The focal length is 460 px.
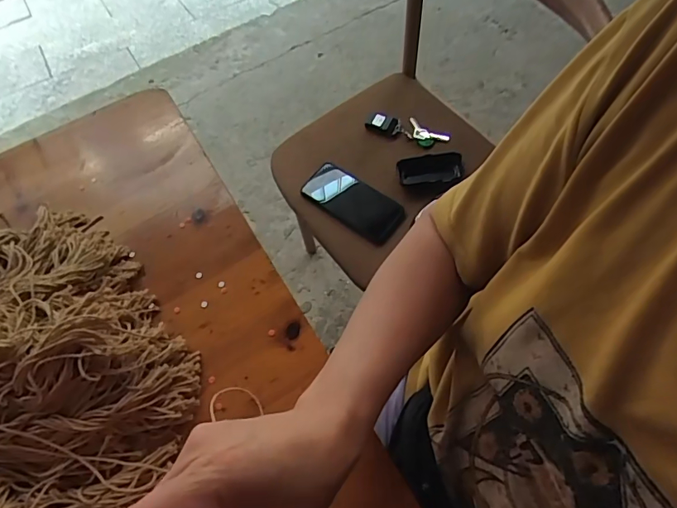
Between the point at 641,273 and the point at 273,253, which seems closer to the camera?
the point at 641,273

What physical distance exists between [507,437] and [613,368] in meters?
0.124

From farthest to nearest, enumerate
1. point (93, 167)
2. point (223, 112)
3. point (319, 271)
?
point (223, 112)
point (319, 271)
point (93, 167)

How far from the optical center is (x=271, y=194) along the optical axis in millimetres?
1255

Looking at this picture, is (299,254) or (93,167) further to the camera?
(299,254)

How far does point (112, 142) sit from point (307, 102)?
1026 mm

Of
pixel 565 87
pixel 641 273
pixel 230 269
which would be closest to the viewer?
pixel 641 273

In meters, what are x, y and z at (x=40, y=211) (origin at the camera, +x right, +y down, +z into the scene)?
(-0.281, -0.040, 0.436)

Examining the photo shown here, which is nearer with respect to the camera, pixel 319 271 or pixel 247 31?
pixel 319 271

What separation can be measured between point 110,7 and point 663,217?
2.329 m

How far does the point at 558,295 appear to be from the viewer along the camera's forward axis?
9.83 inches

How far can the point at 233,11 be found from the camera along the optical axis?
5.997 ft

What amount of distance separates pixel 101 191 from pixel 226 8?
1680mm

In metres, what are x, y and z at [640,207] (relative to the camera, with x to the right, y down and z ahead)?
(0.138, -0.021, 0.212)

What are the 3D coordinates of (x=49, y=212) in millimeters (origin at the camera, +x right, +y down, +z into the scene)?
(-274, -40, 439)

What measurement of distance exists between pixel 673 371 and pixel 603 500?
8.6 cm

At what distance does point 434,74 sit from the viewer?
1.364m

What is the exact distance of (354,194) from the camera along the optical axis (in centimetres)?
76.4

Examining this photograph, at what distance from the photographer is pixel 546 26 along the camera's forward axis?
1.366 m

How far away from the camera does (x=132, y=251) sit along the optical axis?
0.422 metres

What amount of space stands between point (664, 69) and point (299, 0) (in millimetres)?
1624

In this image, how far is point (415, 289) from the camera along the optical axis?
34.1 cm

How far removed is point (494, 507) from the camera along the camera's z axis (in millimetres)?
322
